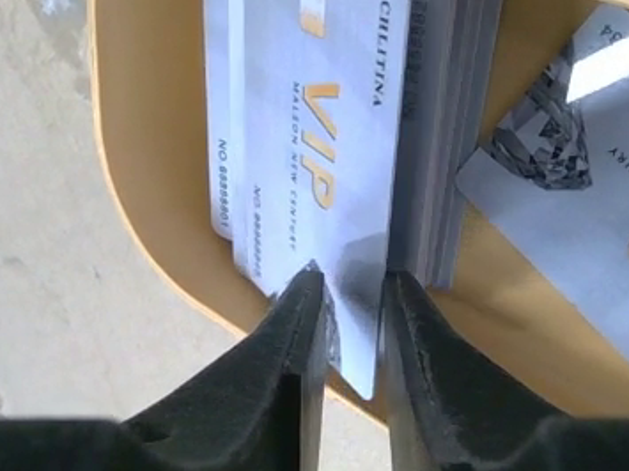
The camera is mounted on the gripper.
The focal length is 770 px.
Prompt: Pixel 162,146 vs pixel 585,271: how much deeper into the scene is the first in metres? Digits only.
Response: 0.039

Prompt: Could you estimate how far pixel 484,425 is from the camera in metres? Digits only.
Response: 0.075

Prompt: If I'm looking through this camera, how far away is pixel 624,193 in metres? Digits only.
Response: 0.147

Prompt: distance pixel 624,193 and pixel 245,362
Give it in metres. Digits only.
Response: 0.088

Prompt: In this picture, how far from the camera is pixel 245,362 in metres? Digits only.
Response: 0.098

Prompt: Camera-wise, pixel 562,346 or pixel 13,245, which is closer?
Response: pixel 562,346

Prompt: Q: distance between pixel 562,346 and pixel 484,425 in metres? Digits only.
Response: 0.109

